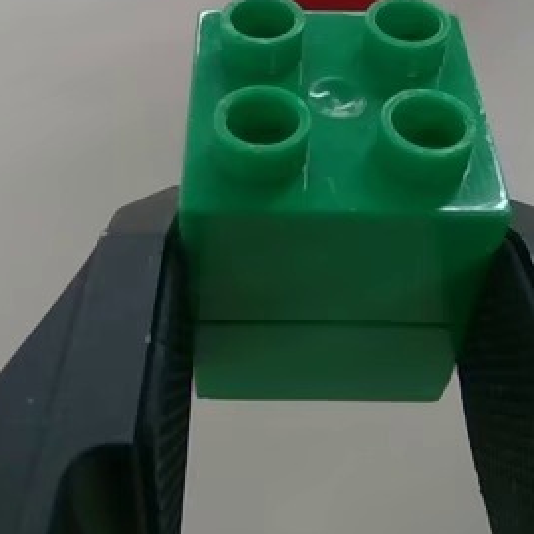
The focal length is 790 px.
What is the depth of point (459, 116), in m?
0.076
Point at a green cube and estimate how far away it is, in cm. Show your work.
Position in the image: (346, 201)
Edges: (181, 197), (507, 197)
Size in the image = 507 - 181 = 326 px
Actual size: about 3.1 cm
Depth = focal length * actual size / size in the image = 790 * 3.1 / 326 = 7.5 cm
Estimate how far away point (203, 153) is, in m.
0.079
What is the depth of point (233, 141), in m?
0.074
